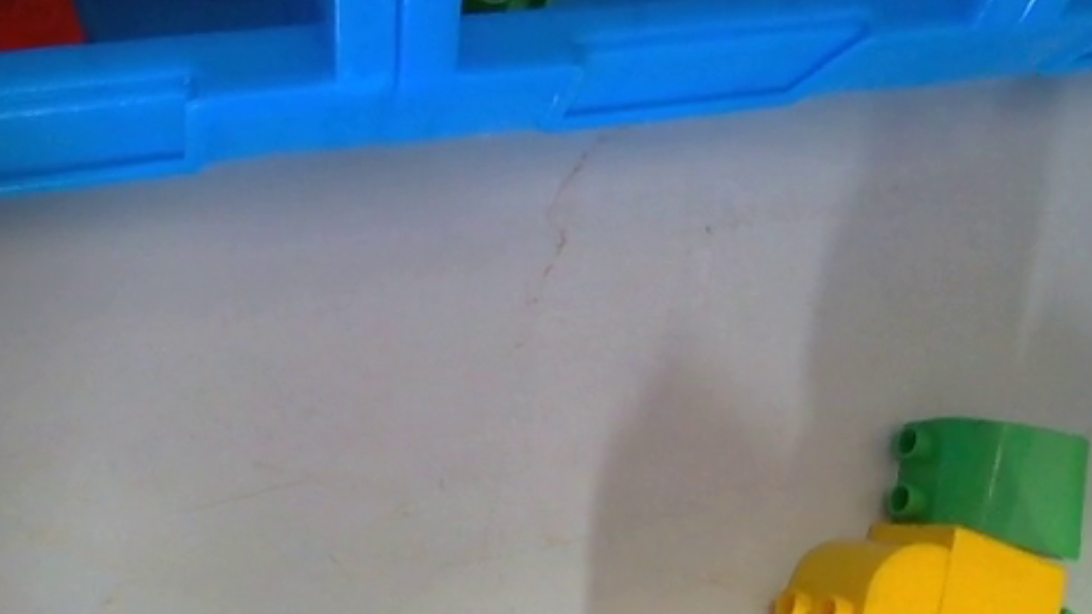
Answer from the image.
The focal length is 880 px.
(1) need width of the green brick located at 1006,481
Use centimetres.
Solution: 2.8 cm
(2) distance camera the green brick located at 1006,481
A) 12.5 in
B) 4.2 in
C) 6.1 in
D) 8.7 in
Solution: D) 8.7 in
